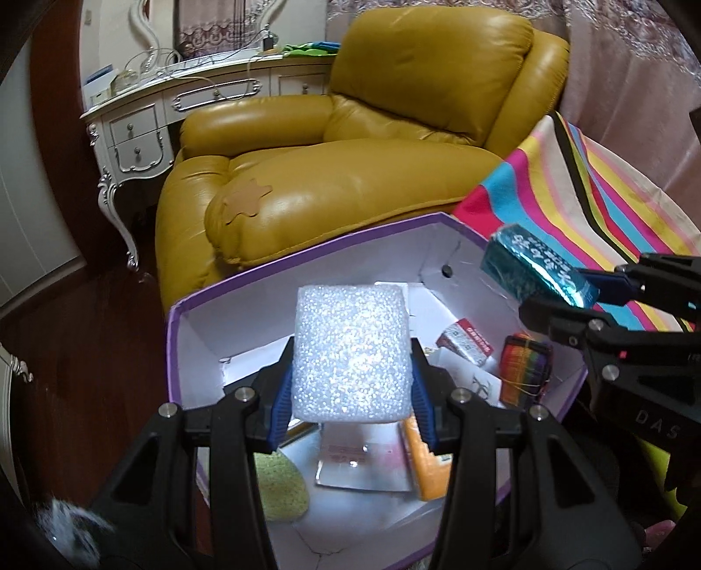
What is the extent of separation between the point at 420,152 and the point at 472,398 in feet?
1.129

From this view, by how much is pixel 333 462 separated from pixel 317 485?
3.2cm

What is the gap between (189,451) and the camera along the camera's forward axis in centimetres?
6.1

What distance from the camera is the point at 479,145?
49.6 centimetres

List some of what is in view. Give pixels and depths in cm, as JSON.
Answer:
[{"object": "purple-rimmed white box", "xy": [306, 257], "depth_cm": 23.3}, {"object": "yellow leather armchair", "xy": [350, 166], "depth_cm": 28.6}, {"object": "white foam block", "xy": [353, 350], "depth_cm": 11.4}, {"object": "orange packet", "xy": [426, 460], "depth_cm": 16.1}]

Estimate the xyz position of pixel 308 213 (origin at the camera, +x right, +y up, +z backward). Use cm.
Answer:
(-4.2, 6.1, -24.6)

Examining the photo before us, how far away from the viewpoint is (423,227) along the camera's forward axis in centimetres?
29.0

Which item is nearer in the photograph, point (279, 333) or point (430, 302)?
point (279, 333)

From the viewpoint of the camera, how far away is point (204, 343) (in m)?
0.222

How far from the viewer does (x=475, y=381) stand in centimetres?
24.9

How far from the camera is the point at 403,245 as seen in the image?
29.1 cm

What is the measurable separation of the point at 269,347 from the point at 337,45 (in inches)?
44.66

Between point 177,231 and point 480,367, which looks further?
point 177,231

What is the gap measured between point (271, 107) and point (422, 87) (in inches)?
19.24

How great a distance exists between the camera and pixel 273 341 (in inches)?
11.04

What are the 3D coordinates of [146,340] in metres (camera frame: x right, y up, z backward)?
(-0.776, -0.233, -0.781)

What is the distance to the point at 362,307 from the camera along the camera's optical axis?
12.6cm

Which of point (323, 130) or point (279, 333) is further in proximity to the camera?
point (323, 130)
